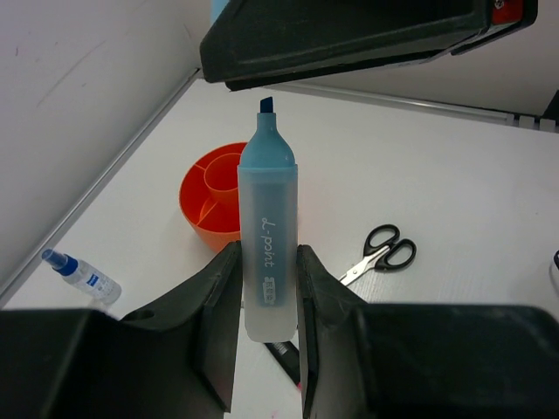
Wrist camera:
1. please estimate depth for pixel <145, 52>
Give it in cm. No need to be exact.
roughly 69 cm
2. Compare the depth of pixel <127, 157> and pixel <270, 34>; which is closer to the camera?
pixel <270, 34>
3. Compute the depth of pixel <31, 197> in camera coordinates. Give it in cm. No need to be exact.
roughly 57 cm
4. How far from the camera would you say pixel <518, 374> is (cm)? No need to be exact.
roughly 3 cm
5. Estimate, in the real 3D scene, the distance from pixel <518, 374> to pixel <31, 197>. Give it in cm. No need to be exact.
roughly 70 cm
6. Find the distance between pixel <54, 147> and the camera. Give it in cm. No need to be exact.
roughly 58 cm
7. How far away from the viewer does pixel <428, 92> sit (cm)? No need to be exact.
roughly 65 cm
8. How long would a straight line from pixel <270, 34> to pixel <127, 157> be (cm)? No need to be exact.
roughly 64 cm
